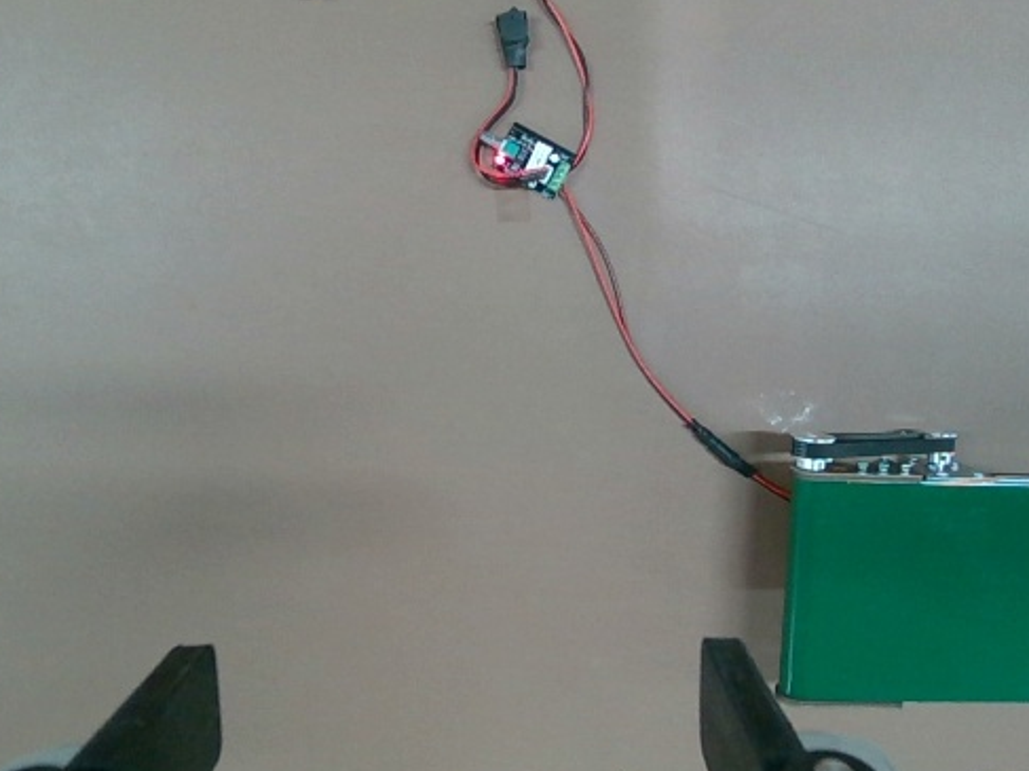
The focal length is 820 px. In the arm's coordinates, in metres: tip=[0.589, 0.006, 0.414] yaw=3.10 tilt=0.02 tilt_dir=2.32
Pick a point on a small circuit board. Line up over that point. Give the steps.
Small circuit board: at (525, 153)
Where the gripper would land: (493, 378)
Offset right in the image ~ 0.026 m
Offset up in the image ~ 0.156 m
Image right, in the arm's axes = (cos(yaw), sin(yaw)) = (cos(3.10), sin(3.10)) = (-0.999, 0.042)
Image up, in the arm's axes = (-sin(yaw), cos(yaw)) = (-0.042, -0.999)
Move = offset right * image right + offset up * image up = 0.026 * (-0.999, 0.042) + 0.156 * (-0.042, -0.999) = (-0.033, -0.155) m
New position = tip + move = (0.589, 0.006) + (-0.033, -0.155) = (0.556, -0.149) m
Length of the move = sqrt((-0.033)**2 + (-0.155)**2) = 0.158 m
Lined up before the move (within 0.02 m)? 0.158 >= 0.02, so no
